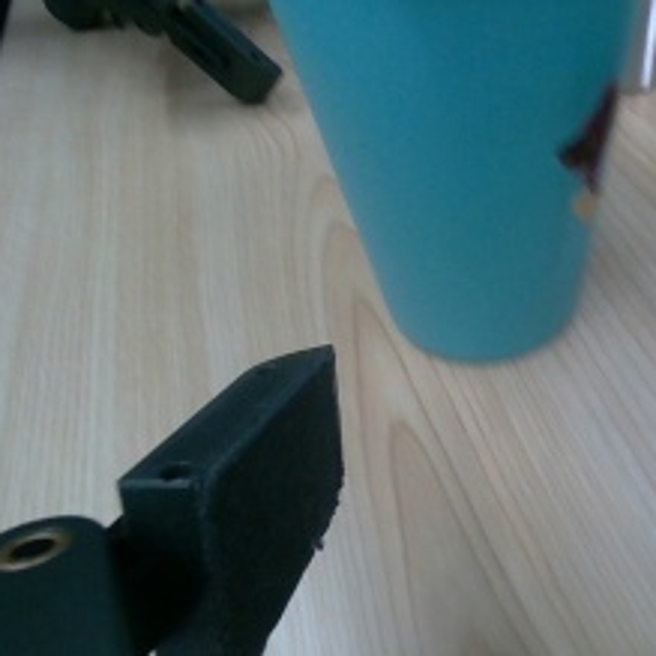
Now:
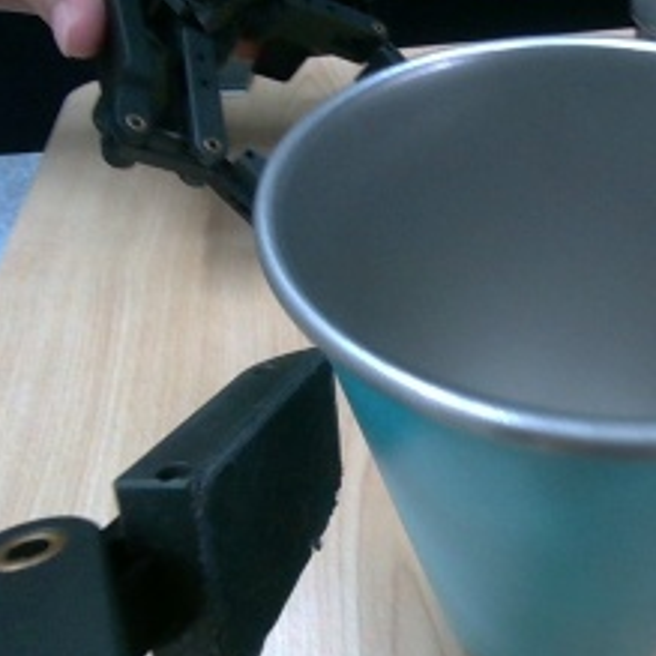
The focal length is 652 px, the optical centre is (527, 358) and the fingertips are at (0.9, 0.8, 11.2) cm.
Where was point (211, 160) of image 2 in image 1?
[164, 6]
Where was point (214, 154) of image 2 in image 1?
[166, 0]
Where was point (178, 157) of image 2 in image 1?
[135, 1]
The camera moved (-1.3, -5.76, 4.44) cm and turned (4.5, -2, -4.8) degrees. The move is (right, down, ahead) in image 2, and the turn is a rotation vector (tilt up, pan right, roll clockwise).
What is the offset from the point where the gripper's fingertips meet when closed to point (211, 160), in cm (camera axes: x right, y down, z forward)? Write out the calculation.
In image 1: (164, 6)
Lens distortion: small
Without the rotation = (164, 6) rotated by (-4.5, 2, 4.8) degrees = (233, 49)
Disparity in y = 49 - 160 = -111 px
Pixels from centre = 49 - 358 = -309 px
Depth = (focal length × move down - pixels from centre × move ahead) / disparity = (652 × (-5.76) - (-309) × 4.44) / (-111) = (-3755.52 - (-1371.96)) / (-111) = -2383.56 / (-111) = 21.5 cm
Right of the camera = (x - centre x) × depth / focal length = (211 - 527) × 21.5 / 652 = -10.4 cm
Down from the camera = (y - centre y) × depth / focal length = (160 - 358) × 21.5 / 652 = -6.5 cm
From the fingertips = (right, down, depth) - fingertips = (-10.4, -6.5, 21.5) - (0.9, 0.8, 11.2) = (-11.3, -7.3, 10.3) cm
If I closed now, would that point be between the fingertips? no
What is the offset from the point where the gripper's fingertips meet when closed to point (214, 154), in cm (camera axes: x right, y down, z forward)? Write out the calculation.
In image 1: (166, 0)
Lens distortion: small
Without the rotation = (166, 0) rotated by (-4.5, 2, 4.8) degrees = (236, 43)
Disparity in y = 43 - 154 = -111 px
Pixels from centre = 43 - 358 = -315 px
Depth = (focal length × move down - pixels from centre × move ahead) / disparity = (652 × (-5.76) - (-315) × 4.44) / (-111) = (-3755.52 - (-1398.6)) / (-111) = -2356.92 / (-111) = 21.2 cm
Right of the camera = (x - centre x) × depth / focal length = (214 - 527) × 21.2 / 652 = -10.2 cm
Down from the camera = (y - centre y) × depth / focal length = (154 - 358) × 21.2 / 652 = -6.6 cm
From the fingertips = (right, down, depth) - fingertips = (-10.2, -6.6, 21.2) - (0.9, 0.8, 11.2) = (-11.1, -7.4, 10.0) cm
If I closed now, would that point be between the fingertips? no
